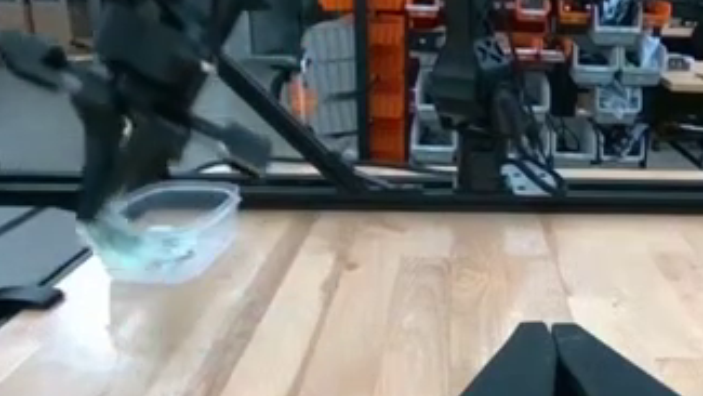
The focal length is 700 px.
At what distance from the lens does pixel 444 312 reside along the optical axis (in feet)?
1.732

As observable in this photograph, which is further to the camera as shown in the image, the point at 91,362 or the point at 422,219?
the point at 422,219

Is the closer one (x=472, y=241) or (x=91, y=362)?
(x=91, y=362)

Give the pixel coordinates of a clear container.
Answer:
(167, 228)

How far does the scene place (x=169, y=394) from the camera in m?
0.442

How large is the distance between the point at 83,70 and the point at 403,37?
206.8 cm

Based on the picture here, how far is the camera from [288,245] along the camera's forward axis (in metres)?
0.670

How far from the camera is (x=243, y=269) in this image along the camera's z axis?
2.044 ft

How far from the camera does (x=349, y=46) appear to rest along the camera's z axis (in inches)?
101.49

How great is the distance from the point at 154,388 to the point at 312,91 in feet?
7.520

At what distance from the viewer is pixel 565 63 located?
2193mm

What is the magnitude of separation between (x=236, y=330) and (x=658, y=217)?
0.459 metres

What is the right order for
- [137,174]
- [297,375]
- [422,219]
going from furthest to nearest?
[422,219], [137,174], [297,375]

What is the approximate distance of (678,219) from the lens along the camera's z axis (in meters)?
0.704

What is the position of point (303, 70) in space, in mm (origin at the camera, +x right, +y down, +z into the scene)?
(-163, -472, 2700)

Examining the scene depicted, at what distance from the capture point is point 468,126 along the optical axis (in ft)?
2.427

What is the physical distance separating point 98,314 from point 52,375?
0.082m

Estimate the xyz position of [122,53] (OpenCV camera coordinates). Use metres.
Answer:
(-0.137, -0.088, 0.463)
